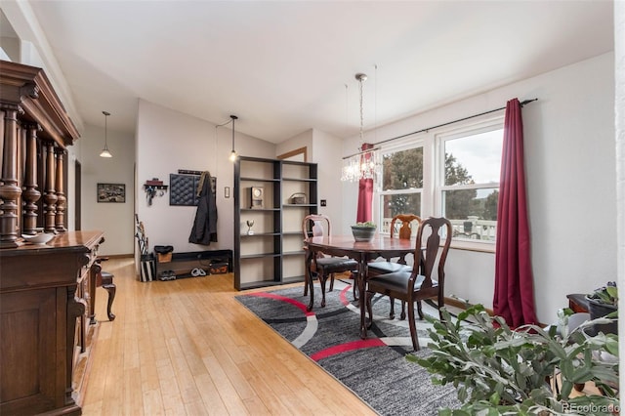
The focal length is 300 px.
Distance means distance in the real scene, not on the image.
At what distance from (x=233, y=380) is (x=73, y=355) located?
91 cm

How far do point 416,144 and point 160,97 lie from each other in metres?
4.01

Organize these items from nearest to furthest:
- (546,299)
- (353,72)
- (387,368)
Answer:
(387,368), (546,299), (353,72)

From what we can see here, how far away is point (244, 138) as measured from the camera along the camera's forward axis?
596cm

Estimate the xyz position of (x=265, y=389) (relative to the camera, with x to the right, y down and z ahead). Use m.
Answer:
(-0.29, 1.13, 1.86)

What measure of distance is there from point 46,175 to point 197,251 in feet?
11.2

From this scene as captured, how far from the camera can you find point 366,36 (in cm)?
258

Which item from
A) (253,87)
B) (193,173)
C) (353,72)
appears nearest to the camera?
(353,72)

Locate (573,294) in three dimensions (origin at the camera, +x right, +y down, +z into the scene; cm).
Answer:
(208, 69, 238)

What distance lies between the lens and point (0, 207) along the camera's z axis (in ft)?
4.60

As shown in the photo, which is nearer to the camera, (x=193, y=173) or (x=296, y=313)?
(x=296, y=313)

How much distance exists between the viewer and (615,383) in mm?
503

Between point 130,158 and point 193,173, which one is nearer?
point 193,173

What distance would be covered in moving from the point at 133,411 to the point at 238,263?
100 inches

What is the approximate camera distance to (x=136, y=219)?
515 centimetres

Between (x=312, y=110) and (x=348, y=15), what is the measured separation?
1.96 m

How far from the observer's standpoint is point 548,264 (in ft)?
8.73

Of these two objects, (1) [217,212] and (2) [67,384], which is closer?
(2) [67,384]

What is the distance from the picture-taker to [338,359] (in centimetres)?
221

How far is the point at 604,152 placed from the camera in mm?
2322

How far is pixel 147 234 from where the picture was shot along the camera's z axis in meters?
5.06

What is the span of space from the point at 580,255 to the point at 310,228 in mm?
3273

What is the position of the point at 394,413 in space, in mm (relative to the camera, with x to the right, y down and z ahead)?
(448, 1131, 1644)
